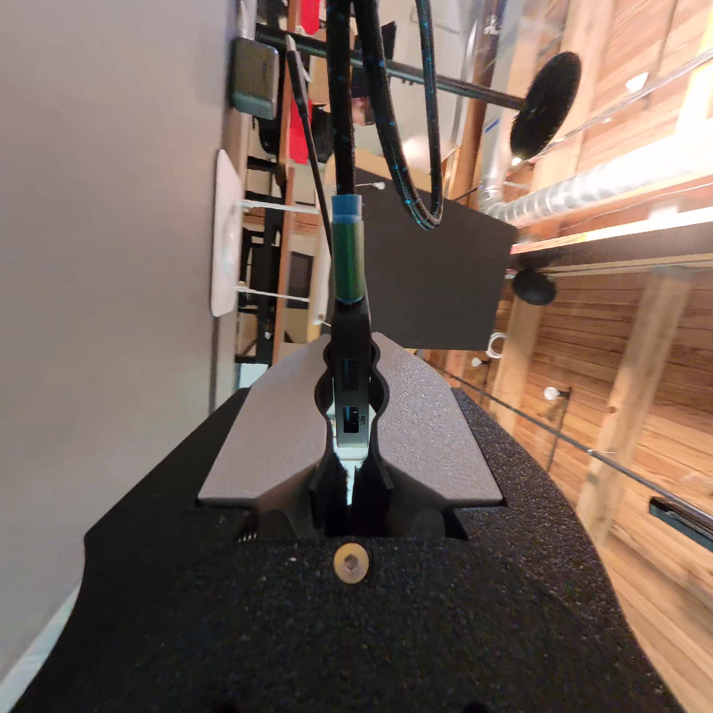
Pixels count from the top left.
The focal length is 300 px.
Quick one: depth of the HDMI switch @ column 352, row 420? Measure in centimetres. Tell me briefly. Around 11.2cm.
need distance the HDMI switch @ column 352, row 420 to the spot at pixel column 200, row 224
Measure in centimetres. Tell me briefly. Just about 35.2cm.
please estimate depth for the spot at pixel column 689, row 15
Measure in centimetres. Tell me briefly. Estimated at 219.2cm.
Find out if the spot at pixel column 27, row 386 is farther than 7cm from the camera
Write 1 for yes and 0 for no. 1
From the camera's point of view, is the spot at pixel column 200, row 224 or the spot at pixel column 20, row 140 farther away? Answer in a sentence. The spot at pixel column 200, row 224 is the more distant one.
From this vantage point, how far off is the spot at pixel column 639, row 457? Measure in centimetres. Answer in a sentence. Its depth is about 227.3cm.
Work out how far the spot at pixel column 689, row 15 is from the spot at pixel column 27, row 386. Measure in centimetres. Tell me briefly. Approximately 415.3cm.
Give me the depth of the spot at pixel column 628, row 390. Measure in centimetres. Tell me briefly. Depth: 215.7cm.
